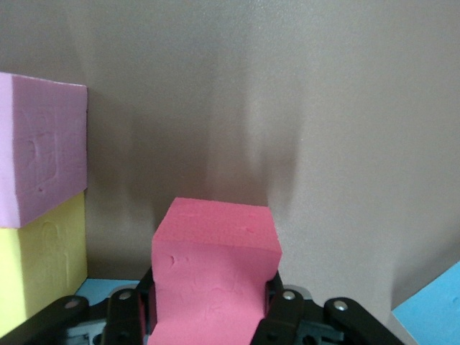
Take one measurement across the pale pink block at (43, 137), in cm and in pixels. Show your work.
Real size ≈ 6.1 cm
Edges: (43, 80), (43, 213)
Size in the image = 213 − 80 = 133 px
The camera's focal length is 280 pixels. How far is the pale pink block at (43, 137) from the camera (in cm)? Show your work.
Depth = focal length × real size ÷ size in the image = 280 × 6.1 ÷ 133 = 12.8 cm
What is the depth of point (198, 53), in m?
0.156
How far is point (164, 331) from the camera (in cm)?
13.3
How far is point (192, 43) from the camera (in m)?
0.154
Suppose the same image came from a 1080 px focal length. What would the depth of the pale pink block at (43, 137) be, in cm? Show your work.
Depth = focal length × real size ÷ size in the image = 1080 × 6.1 ÷ 133 = 49.5 cm
